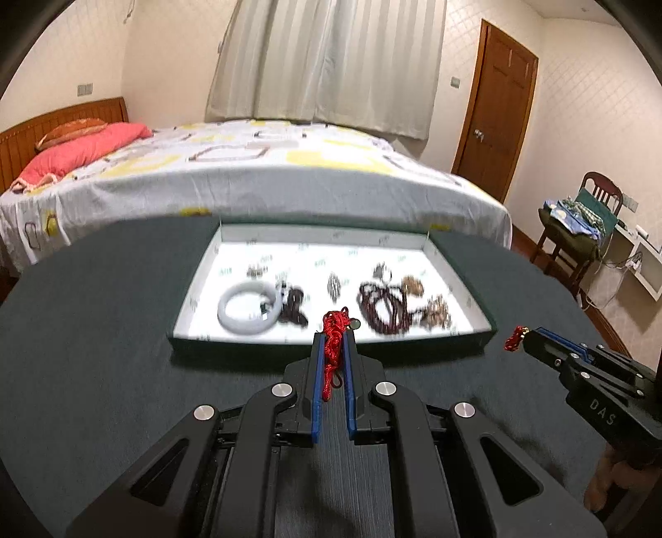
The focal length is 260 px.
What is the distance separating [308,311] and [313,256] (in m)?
0.11

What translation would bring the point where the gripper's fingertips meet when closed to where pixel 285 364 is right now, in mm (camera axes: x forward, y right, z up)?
(79, -43, -42)

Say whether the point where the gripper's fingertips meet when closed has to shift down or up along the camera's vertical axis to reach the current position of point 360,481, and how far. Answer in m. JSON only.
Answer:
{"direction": "down", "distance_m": 0.113}

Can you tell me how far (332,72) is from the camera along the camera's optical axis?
53.36 inches

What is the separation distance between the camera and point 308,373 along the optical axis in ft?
0.29

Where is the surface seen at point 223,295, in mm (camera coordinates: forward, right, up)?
(257, -121, -20)

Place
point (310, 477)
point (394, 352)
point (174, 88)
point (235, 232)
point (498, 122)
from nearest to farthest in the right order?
point (310, 477) < point (394, 352) < point (235, 232) < point (174, 88) < point (498, 122)

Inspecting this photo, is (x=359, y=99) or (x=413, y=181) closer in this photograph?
(x=413, y=181)

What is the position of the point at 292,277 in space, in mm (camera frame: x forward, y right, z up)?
(311, -52, -1)

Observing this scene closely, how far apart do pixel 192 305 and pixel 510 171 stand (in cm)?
285.2

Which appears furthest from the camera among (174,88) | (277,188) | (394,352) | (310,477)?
(174,88)

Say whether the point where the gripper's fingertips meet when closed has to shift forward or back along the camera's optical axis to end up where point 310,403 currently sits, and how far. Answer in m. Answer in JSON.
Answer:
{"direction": "back", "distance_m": 0.056}

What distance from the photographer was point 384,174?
1.708 ft

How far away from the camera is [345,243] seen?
0.39 metres

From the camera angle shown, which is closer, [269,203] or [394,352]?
[394,352]

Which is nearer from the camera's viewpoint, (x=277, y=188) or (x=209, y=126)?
(x=277, y=188)

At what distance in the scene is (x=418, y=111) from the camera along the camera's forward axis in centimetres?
158.5

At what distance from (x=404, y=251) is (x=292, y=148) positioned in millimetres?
495

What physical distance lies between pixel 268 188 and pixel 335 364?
0.46m

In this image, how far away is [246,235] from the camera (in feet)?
1.16

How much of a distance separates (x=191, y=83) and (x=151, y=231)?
1.77 meters

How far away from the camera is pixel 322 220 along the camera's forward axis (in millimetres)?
527

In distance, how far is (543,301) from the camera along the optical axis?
0.36 m

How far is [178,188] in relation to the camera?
0.46 metres

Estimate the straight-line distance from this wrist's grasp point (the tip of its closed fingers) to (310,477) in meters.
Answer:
0.11

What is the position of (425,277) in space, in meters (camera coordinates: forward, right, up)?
(0.350, 0.131, 0.000)

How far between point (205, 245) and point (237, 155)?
0.41 metres
